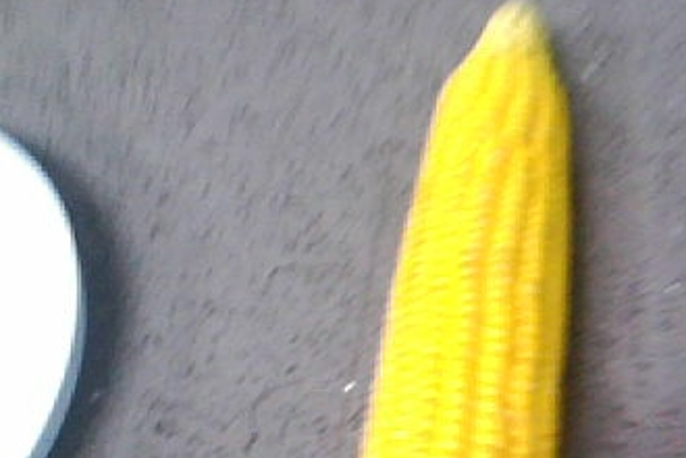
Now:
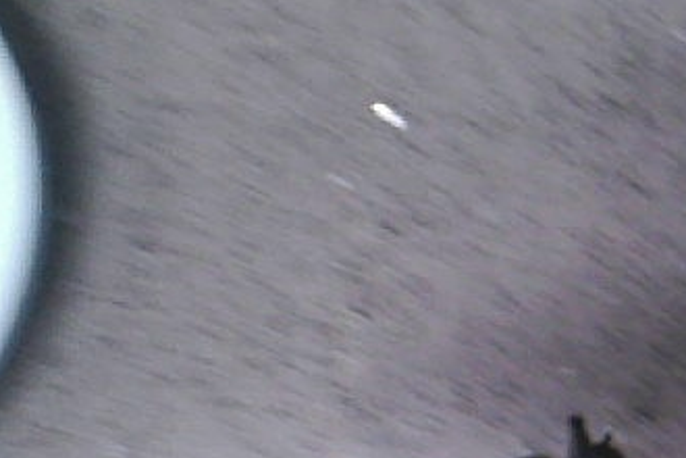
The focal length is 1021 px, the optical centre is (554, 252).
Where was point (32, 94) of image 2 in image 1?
[94, 287]
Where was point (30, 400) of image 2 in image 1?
out of view
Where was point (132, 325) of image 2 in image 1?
out of view
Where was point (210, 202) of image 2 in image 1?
[227, 392]
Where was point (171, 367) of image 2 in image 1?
out of view
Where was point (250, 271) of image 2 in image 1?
out of view
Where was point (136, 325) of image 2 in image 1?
out of view
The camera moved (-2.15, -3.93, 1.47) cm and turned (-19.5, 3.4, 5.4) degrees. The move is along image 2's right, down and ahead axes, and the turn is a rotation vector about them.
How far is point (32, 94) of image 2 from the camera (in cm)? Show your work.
Match in image 1: (94, 287)
Lens distortion: small
Corrected for the turn = (94, 287) rotated by (19.5, -3.4, -5.4) degrees = (-14, -24)
Shift in y = -24 − 94 = -118 px
Pixels from centre = -24 − 252 = -276 px
Depth = (focal length × move down − pixels from centre × move ahead) ÷ shift = (1021 × (-3.93) − (-276) × 1.47) ÷ (-118) = (-4012.53 − (-405.72)) ÷ (-118) = -3606.81 ÷ (-118) = 30.6 cm
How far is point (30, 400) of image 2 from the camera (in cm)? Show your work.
Match in image 1: out of view, so can't triangulate
Estimated depth ≈ 28.7 cm
